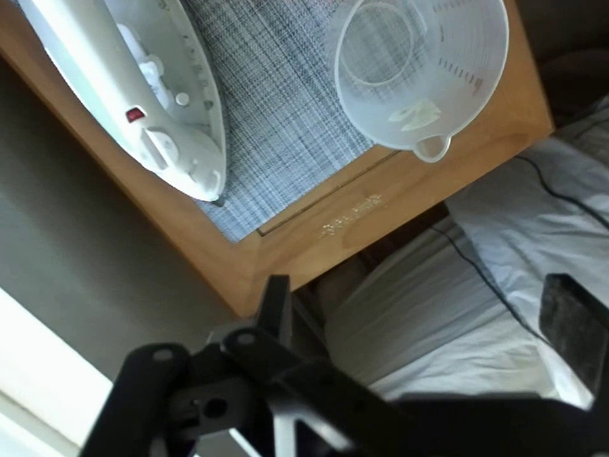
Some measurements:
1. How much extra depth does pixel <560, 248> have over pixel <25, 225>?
~21.5 cm
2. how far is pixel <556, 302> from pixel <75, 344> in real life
~39.6 cm
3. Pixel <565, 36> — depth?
~108.1 cm
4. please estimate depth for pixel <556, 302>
~14.5 cm
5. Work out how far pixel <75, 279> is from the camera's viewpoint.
~46.4 cm
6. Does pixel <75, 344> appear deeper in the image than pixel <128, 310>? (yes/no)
no
